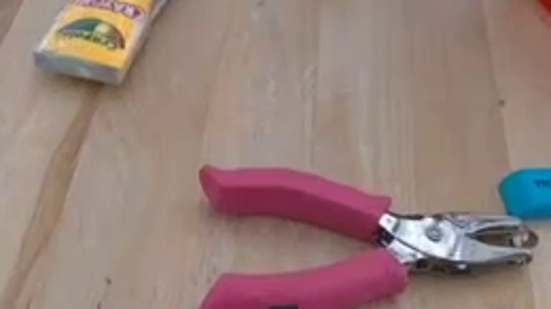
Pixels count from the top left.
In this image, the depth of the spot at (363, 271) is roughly 24.4 cm.
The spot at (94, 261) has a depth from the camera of 25.8 cm.
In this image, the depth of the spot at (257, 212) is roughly 27.3 cm.
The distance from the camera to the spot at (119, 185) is 28.2 cm.
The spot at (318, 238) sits 27.2 cm from the camera.
